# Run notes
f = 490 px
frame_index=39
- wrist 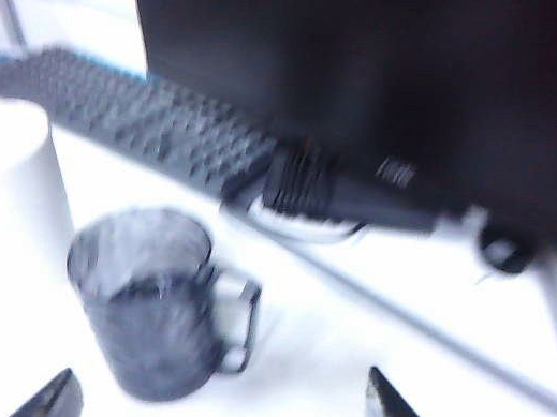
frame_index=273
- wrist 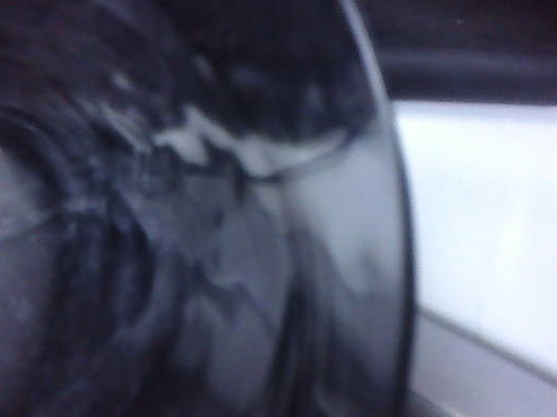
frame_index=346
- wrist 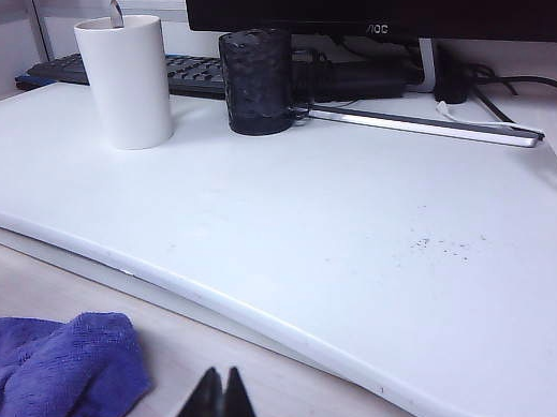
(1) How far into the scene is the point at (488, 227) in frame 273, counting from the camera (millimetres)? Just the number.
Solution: 128
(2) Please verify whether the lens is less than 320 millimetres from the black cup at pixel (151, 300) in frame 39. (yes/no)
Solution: Yes.
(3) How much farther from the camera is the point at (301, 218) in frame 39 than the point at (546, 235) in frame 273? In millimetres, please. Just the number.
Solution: 288
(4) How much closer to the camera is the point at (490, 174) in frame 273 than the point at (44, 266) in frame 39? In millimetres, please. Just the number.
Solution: 199
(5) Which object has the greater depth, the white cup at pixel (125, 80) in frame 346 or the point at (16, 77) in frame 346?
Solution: point at (16, 77) in frame 346
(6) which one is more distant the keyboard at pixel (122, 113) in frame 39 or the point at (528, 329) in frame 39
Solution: keyboard at pixel (122, 113) in frame 39
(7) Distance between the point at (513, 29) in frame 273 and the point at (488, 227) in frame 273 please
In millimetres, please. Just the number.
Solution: 51
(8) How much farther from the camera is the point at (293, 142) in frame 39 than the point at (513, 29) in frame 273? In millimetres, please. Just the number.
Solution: 359
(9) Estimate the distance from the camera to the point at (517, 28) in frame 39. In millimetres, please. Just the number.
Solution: 234
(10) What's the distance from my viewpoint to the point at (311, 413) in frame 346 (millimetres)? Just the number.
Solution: 277
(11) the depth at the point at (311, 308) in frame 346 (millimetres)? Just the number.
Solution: 284
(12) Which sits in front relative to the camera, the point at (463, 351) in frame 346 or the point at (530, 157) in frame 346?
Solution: point at (463, 351) in frame 346
